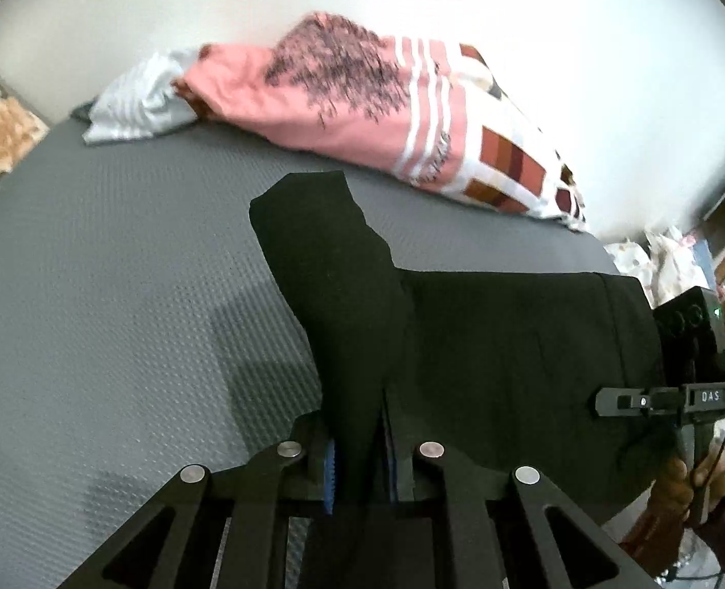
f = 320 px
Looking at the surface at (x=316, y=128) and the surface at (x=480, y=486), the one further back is the surface at (x=316, y=128).
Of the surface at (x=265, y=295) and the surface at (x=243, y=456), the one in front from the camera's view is the surface at (x=243, y=456).
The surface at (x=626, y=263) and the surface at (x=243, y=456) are forty-six inches apart.
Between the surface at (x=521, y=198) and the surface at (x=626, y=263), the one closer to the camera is the surface at (x=521, y=198).
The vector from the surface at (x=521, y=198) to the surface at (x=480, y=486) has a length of eighteen inches.
